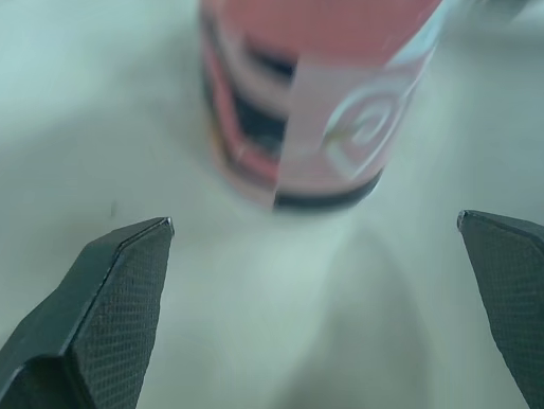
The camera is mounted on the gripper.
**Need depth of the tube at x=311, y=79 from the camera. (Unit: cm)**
10.0 centimetres

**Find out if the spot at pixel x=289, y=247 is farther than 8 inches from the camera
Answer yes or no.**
no

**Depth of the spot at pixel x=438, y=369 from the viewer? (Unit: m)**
0.108 metres

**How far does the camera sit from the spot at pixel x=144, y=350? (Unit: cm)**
7.7 centimetres

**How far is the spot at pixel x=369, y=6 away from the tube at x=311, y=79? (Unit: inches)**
0.8 inches

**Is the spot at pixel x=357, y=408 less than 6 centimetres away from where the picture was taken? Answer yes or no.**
no

